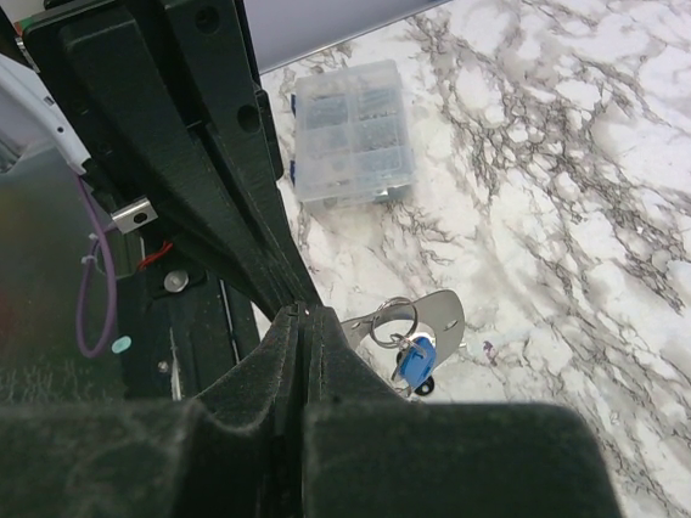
Question: What is the direct line distance between the point at (520, 229) and the point at (684, 13)?
a. 23 cm
b. 69 cm
c. 40 cm
d. 13 cm
Answer: c. 40 cm

Question: Could you tell me how far apart the point at (198, 125) and the point at (151, 285) really are?
a. 23 cm
b. 86 cm
c. 45 cm
Answer: c. 45 cm

Question: Which is the far one, the point at (604, 387) or the point at (653, 74)?
a. the point at (604, 387)
b. the point at (653, 74)
Answer: b. the point at (653, 74)

Question: Camera-to-point at (422, 220) range?
a. 97 cm
b. 177 cm
c. 53 cm
Answer: c. 53 cm

Question: distance camera the point at (684, 13)
a. 29 cm
b. 43 cm
c. 62 cm
Answer: c. 62 cm

